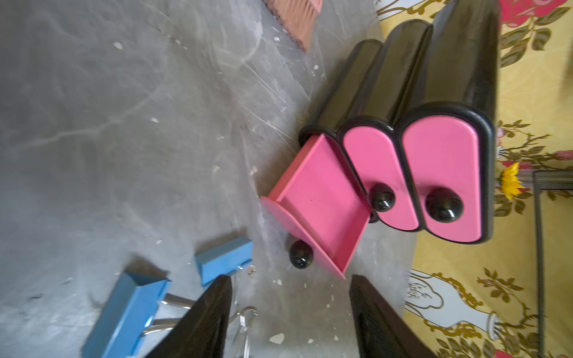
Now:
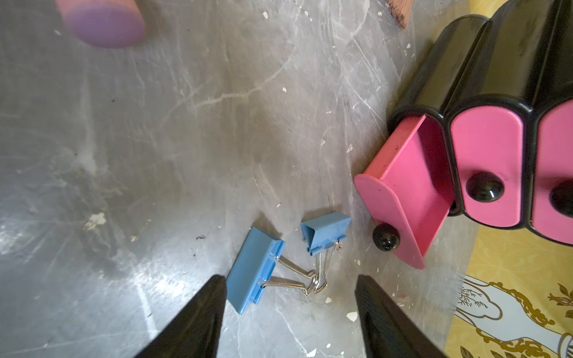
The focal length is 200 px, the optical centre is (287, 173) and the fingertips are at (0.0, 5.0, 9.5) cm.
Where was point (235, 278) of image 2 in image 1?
[98, 334]
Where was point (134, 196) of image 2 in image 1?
out of view
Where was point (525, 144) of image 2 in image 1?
[398, 158]
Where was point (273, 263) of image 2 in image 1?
[156, 306]
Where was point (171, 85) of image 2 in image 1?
out of view
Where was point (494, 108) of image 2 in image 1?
[367, 128]
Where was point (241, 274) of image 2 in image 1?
[104, 329]
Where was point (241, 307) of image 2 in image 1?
out of view
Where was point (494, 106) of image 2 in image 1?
[367, 126]
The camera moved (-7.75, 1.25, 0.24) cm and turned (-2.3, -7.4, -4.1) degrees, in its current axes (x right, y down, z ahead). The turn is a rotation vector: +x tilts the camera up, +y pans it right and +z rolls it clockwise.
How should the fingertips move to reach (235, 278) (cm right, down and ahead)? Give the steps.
In image 1: (98, 334)
Lens distortion: small
Corrected for the turn = (98, 334) rotated by (2.3, 7.4, 4.1) degrees = (137, 295)
Shift in x = 137 - 235 = -98 px
Pixels from centre = 137 - 287 = -150 px
Depth = (focal length * move right - pixels from centre * move ahead) / shift = (200 * (-7.75) - (-150) * 0.24) / (-98) = (-1550 - (-36)) / (-98) = -1514 / (-98) = 15.4 cm
Right of the camera ≈ -4.0 cm
Down from the camera ≈ 7.5 cm
From the fingertips = (right, down, depth) - fingertips = (-4.0, 7.5, 15.4) - (0.0, 5.0, 9.5) = (-4.0, 2.5, 5.9) cm
Between the fingers? no
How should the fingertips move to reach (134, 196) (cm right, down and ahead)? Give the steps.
In image 1: out of view, so can't triangulate
Estimated depth ≈ 11.3 cm
Right of the camera = (x - centre x) * depth / focal length = (134 - 287) * 11.3 / 200 = -8.6 cm
Down from the camera = (y - centre y) * depth / focal length = (196 - 173) * 11.3 / 200 = 1.3 cm
From the fingertips = (right, down, depth) - fingertips = (-8.6, 1.3, 11.3) - (0.0, 5.0, 9.5) = (-8.6, -3.7, 1.8) cm
Between the fingers? no
